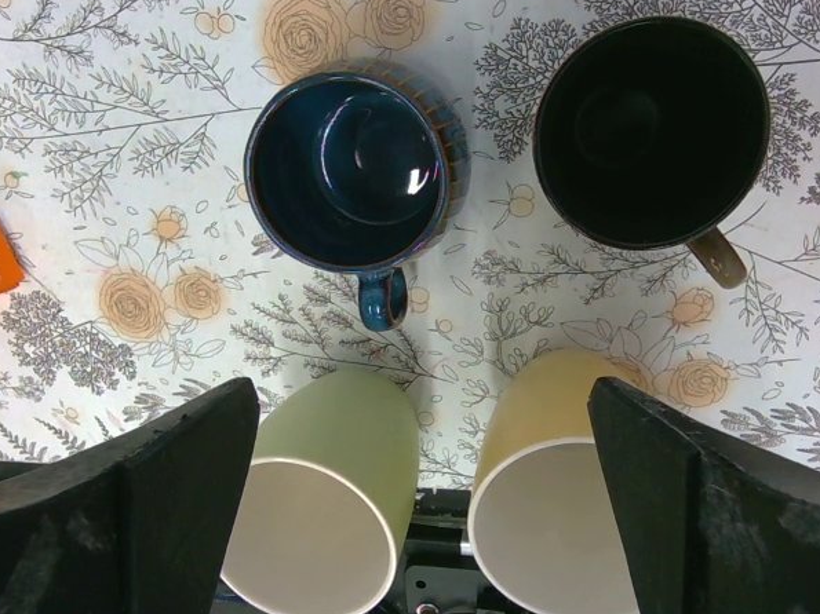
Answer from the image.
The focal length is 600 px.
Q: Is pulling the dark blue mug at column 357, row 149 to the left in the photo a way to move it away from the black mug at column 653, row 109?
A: yes
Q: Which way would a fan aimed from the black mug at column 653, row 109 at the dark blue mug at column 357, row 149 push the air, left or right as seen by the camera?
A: left
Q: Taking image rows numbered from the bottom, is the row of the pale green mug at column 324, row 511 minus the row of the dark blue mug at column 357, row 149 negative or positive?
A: negative
